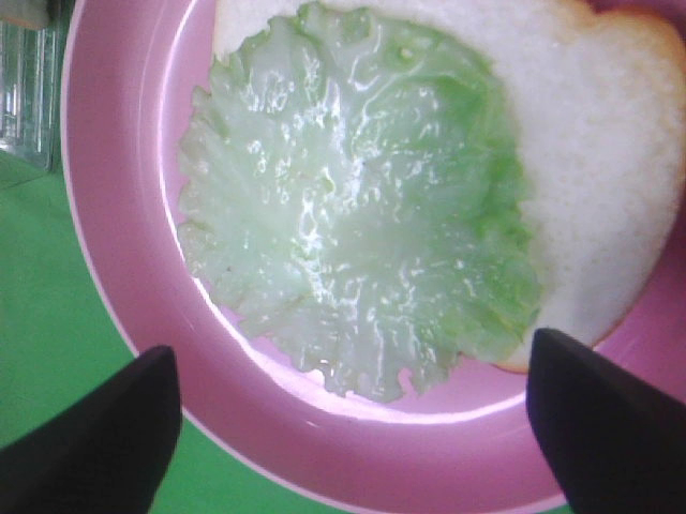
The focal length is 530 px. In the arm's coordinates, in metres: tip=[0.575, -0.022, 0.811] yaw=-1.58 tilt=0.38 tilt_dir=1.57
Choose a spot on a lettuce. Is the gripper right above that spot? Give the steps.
Lettuce: pixel (354, 214)
Where the gripper would land: (393, 297)
Error right in the picture ≈ -0.013 m
Error up in the picture ≈ 0.023 m
Picture right, in the arm's axes = (cos(yaw), sin(yaw)) = (cos(-1.58), sin(-1.58)) = (-0.009, -1.000)
Picture up, in the arm's axes = (-sin(yaw), cos(yaw)) = (1.000, -0.009)
Move = error right × picture right + error up × picture up = -0.013 × (-0.009, -1.000) + 0.023 × (1.000, -0.009) = (0.023, 0.013) m
Target = tip + move = (0.575, -0.022) + (0.023, 0.013) = (0.598, -0.009) m
Length of the move = √(0.023² + 0.013²) = 0.026 m
Lined up (within 0.02 m)? 0.026 ≥ 0.02, so no
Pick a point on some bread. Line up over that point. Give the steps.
Bread: pixel (580, 160)
Where the gripper would land: (393, 297)
Error right in the picture ≈ 0.044 m
Error up in the picture ≈ 0.044 m
Picture right, in the arm's axes = (cos(yaw), sin(yaw)) = (cos(-1.58), sin(-1.58)) = (-0.009, -1.000)
Picture up, in the arm's axes = (-sin(yaw), cos(yaw)) = (1.000, -0.009)
Move = error right × picture right + error up × picture up = 0.044 × (-0.009, -1.000) + 0.044 × (1.000, -0.009) = (0.044, -0.044) m
Target = tip + move = (0.575, -0.022) + (0.044, -0.044) = (0.619, -0.066) m
Length of the move = √(0.044² + (-0.044)²) = 0.062 m
Lined up to begin with (within 0.02 m)? 0.062 ≥ 0.02, so no
